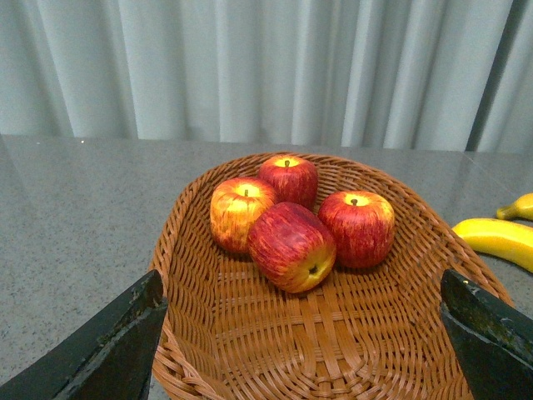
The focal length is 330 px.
1. How far is the wicker basket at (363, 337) in front of your fingers, counting only the gripper's forward direction, in cm?
8.9 cm
2. How far is the apple at (291, 245) in front of your fingers, counting only the gripper's forward direction, in cm?
12.7 cm
3. How far is the banana at (504, 239) in front of your fingers, counting only the gripper's forward direction, in cm?
19.9 cm
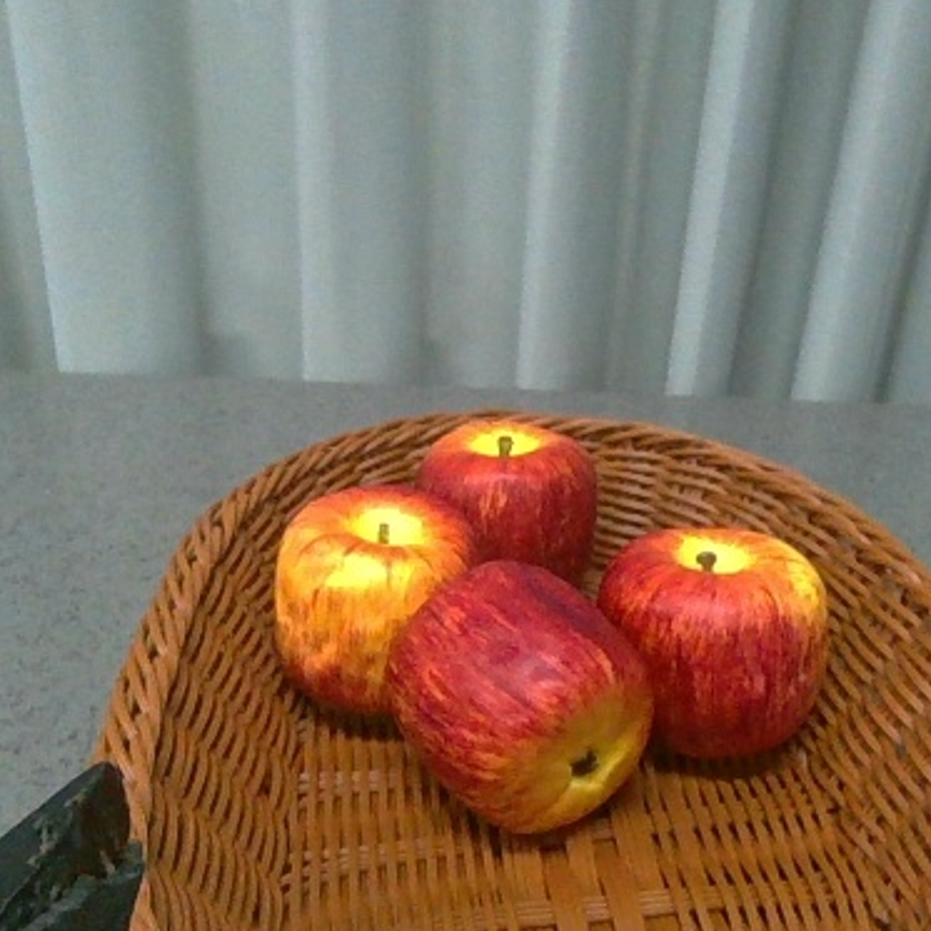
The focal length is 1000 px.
4. How far is the apple at (520, 692) in front of your fingers, counting only the gripper's forward direction, in cm?
12.7 cm
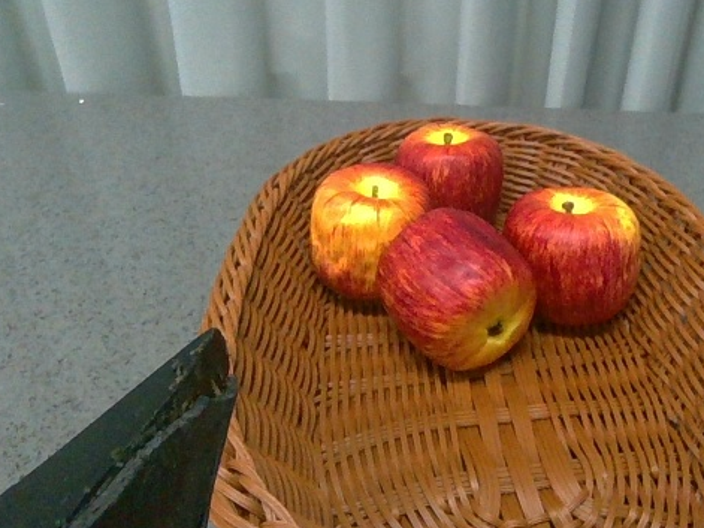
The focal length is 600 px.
5. How far is the apple at (458, 286) in front of your fingers, counting only the gripper's forward direction, in cm?
12.7 cm
